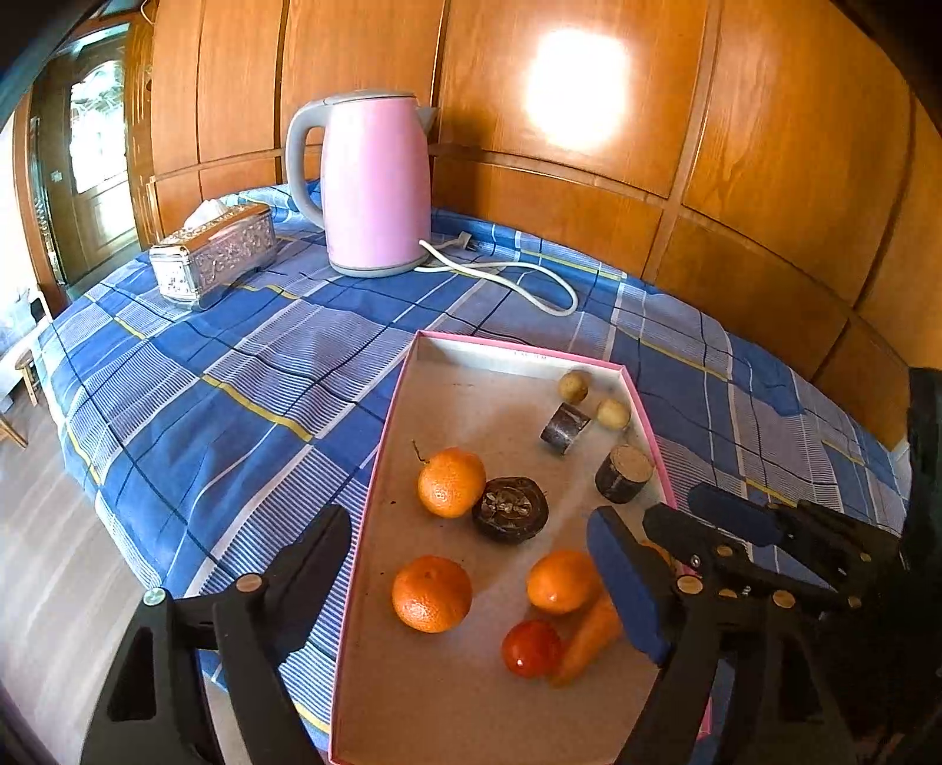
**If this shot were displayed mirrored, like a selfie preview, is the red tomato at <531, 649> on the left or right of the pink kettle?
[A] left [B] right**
[A] left

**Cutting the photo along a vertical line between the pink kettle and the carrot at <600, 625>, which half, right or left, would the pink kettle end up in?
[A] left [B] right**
[A] left

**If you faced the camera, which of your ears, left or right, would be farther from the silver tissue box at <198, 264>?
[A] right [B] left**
[B] left

